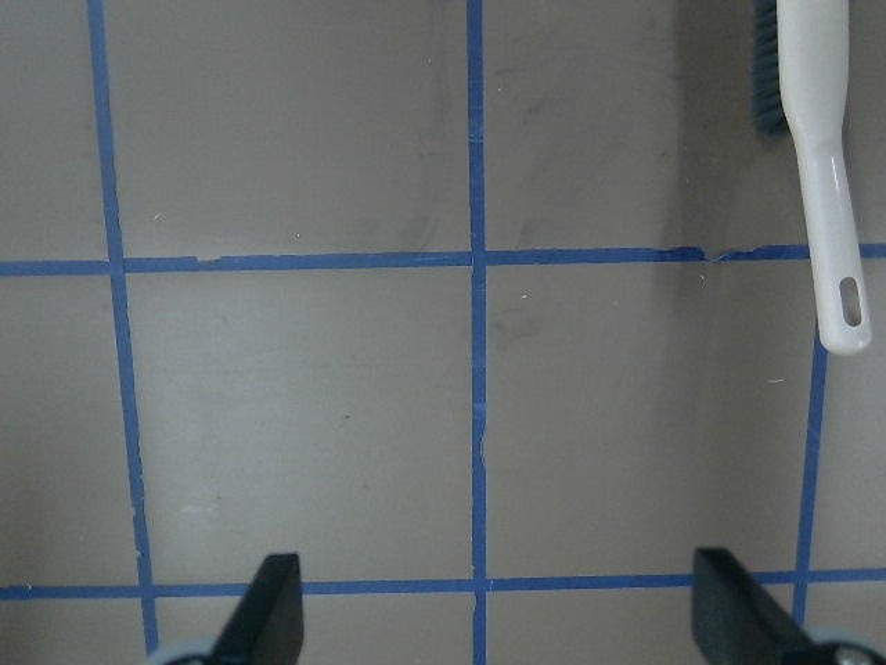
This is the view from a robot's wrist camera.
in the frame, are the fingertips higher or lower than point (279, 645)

higher

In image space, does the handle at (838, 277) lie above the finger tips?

yes

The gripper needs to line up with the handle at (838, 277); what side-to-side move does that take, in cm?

right 20.9 cm

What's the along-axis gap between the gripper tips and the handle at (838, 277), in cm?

20.7 cm

